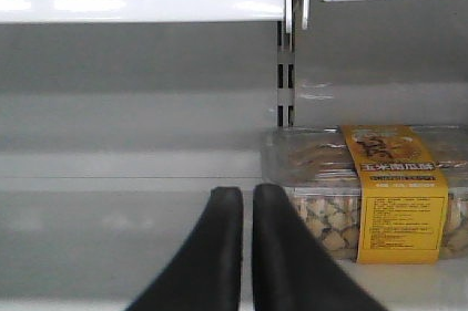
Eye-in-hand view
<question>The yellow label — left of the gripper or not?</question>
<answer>No</answer>
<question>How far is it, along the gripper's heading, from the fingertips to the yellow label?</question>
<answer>30.2 centimeters</answer>
